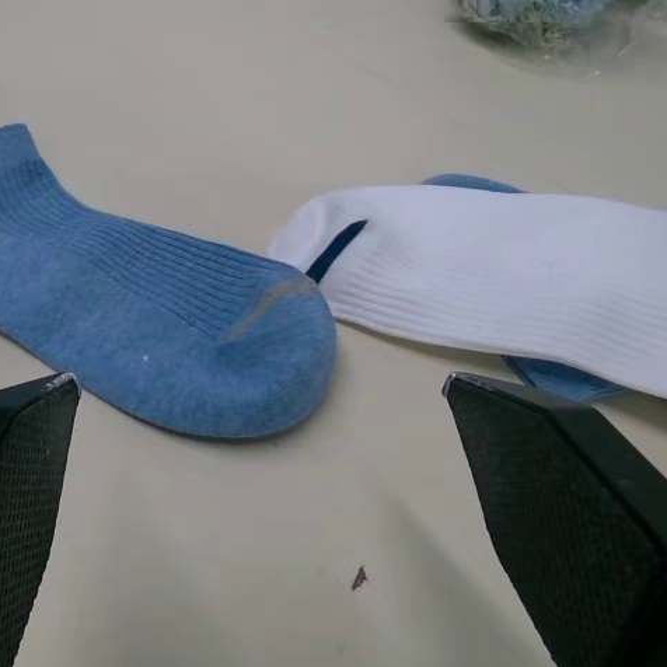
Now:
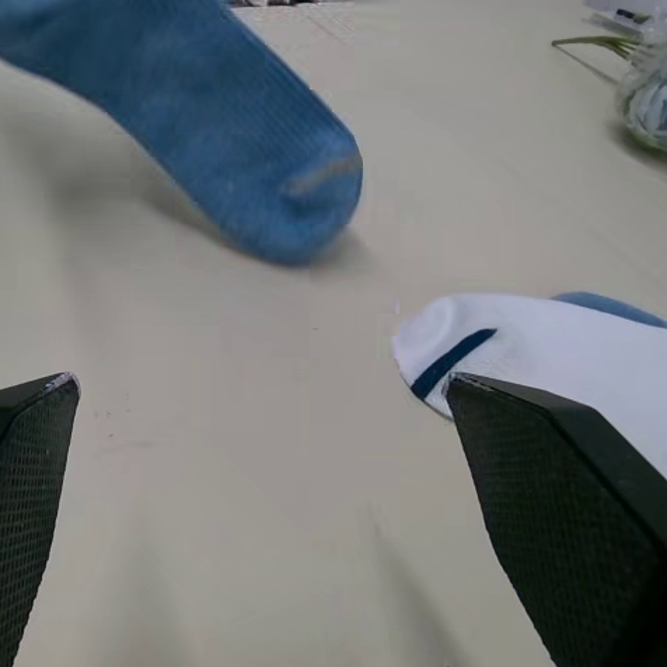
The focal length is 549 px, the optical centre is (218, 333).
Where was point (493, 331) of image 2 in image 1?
[364, 222]
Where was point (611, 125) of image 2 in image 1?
[452, 18]
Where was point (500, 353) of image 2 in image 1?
[376, 244]
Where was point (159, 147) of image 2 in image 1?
moved
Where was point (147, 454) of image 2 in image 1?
hidden
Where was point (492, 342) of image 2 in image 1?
[365, 234]
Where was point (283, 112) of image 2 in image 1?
moved
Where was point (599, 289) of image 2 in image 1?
[460, 170]
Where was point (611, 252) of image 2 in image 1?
[467, 135]
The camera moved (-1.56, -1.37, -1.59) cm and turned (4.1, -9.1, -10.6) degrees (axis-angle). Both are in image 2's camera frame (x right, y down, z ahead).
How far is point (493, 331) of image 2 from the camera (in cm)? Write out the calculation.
Match in image 1: (364, 222)
Lens distortion: small
Corrected for the turn = (364, 222) rotated by (-4.1, 9.1, 10.6) degrees = (475, 295)
Disparity in y = 295 − 331 = -36 px
Pixels from centre = 295 − 333 = -38 px
Depth = (focal length × move down − pixels from centre × move ahead) / disparity = (549 × (-1.37) − (-38) × (-1.59)) / (-36) = (-752.13 − 60.42) / (-36) = -812.55 / (-36) = 22.6 cm
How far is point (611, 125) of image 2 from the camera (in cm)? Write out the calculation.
Match in image 1: (452, 18)
Lens distortion: too large to triangulate
Estimated depth ≈ 42.7 cm
